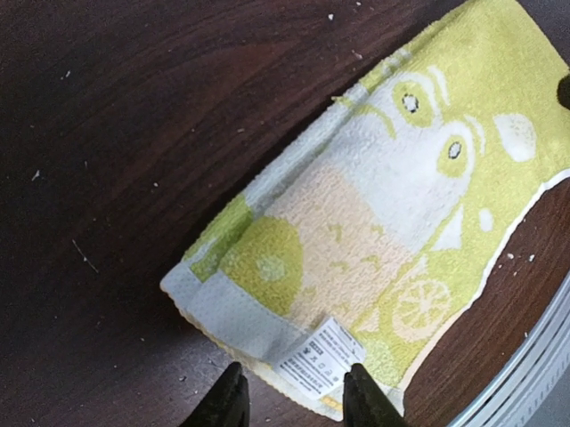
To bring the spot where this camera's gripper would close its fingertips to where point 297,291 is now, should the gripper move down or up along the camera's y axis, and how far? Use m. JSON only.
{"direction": "up", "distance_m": 0.026}

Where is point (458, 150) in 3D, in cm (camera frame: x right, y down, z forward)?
(8.5, -3.7, 13.4)

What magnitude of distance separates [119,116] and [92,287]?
0.075 metres

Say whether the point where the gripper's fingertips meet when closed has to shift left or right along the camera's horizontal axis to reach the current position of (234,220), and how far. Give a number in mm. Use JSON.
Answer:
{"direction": "left", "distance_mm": 24}

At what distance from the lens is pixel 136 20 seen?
10.4 cm

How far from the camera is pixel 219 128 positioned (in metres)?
0.119

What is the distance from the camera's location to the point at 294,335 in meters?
0.115

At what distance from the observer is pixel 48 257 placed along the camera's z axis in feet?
0.337

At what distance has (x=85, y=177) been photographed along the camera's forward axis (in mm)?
106

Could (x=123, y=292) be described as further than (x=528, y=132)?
No

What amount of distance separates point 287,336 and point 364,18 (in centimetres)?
16.1

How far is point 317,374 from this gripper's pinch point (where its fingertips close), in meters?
0.028

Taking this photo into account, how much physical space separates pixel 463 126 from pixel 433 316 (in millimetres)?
100

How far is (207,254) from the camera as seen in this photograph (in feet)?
0.375

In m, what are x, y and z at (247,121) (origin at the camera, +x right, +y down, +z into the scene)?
(-0.019, -0.043, 0.122)

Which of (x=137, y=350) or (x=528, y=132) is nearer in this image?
(x=137, y=350)

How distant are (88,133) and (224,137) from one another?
61 millimetres

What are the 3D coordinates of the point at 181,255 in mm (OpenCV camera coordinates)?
(-46, 14, 119)

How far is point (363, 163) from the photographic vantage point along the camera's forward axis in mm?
120

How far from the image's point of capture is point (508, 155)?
14.5cm

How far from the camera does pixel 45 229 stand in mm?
102

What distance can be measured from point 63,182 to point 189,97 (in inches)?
2.63

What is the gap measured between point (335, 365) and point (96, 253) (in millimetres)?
114

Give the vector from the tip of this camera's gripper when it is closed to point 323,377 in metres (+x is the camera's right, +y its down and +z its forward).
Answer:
(0.012, 0.014, 0.025)

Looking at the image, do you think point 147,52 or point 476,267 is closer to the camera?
point 147,52
